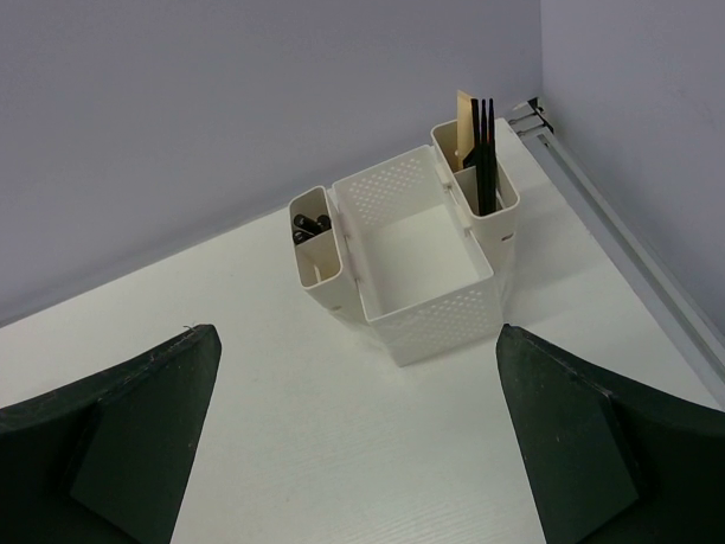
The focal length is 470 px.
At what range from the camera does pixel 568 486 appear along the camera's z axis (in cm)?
9.9

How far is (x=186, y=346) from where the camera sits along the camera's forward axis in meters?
0.12

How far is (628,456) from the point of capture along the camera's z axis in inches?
3.01

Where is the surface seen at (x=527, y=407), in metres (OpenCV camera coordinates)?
(0.043, 0.035, 0.122)

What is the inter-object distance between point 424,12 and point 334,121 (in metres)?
0.18

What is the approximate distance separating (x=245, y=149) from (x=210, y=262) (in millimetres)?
172

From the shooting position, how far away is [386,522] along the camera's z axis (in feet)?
1.34

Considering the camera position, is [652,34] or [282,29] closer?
[652,34]

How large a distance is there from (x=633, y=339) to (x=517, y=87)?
1.313 ft

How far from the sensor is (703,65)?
1.188ft

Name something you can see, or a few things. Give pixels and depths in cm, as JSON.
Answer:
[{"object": "metal rail", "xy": [627, 242], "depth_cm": 50.6}, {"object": "white compartmented box", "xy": [421, 325], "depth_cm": 43.1}, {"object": "tan stick", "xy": [464, 110], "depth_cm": 44.0}]

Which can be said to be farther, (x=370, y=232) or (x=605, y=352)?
(x=370, y=232)

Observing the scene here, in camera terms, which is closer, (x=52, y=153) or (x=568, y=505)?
(x=568, y=505)

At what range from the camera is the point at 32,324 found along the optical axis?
740mm

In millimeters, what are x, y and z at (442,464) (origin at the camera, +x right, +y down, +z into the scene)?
(72, 173, 421)

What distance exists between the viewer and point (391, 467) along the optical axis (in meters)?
0.43

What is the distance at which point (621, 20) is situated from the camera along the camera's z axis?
43.9 cm

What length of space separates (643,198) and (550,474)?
49.4 centimetres
